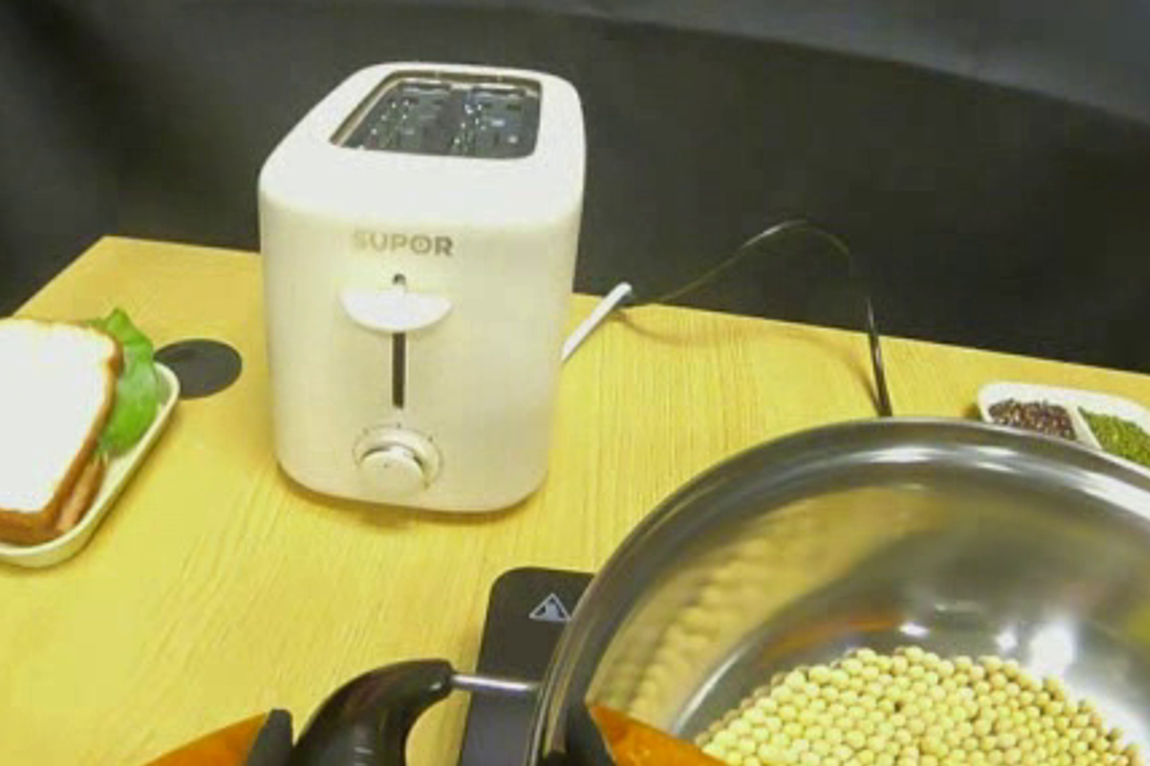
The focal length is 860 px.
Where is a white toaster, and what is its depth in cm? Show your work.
Location: (420, 184)
Opposite edges: (264, 268), (566, 299)
Size in the image = √((566 - 264)² + (299 - 268)²) = 304 px
True size ≈ 10.6 cm
Distance from the camera = focal length × true size / size in the image = 860 × 10.6 / 304 = 30.0 cm
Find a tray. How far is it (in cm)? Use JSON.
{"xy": [122, 466], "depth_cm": 33.9}
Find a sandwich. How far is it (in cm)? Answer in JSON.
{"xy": [38, 404], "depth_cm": 32.6}
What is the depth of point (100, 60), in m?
0.527
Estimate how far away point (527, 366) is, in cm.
31.2
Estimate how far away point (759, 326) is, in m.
0.513
